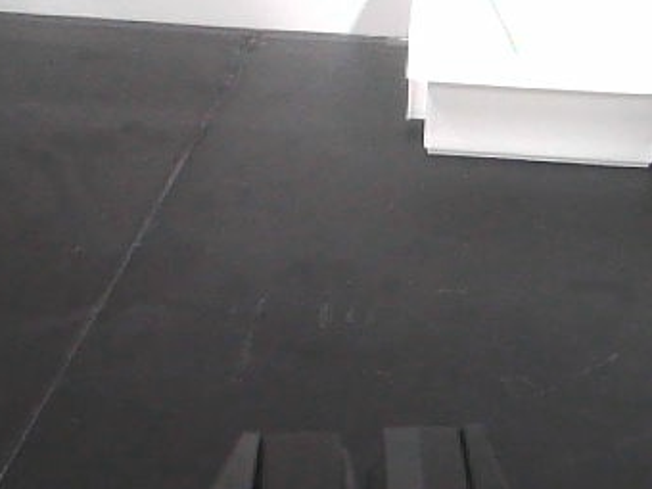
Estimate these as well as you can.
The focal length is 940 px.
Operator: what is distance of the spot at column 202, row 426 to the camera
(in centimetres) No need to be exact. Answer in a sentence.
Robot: The spot at column 202, row 426 has a depth from the camera of 35 centimetres.
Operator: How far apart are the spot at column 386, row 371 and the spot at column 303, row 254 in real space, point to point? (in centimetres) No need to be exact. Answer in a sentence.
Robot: The spot at column 303, row 254 lies at a distance from the spot at column 386, row 371 of about 9 centimetres.
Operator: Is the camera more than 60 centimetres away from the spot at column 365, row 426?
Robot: no
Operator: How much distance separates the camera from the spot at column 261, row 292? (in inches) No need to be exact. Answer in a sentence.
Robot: Relative to the camera, the spot at column 261, row 292 sits at a depth of 17 inches.
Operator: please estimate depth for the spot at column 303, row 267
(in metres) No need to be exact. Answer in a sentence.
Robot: The camera is separated from the spot at column 303, row 267 by 0.44 metres.
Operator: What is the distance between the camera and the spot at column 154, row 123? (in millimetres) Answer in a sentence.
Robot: The camera is separated from the spot at column 154, row 123 by 576 millimetres.
